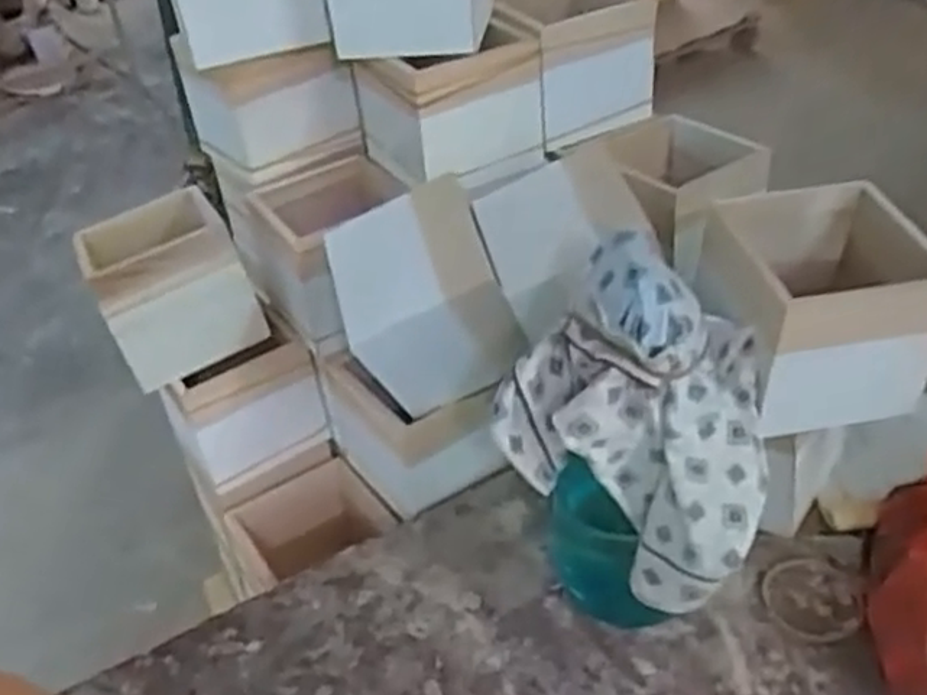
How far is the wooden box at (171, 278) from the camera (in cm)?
84.6
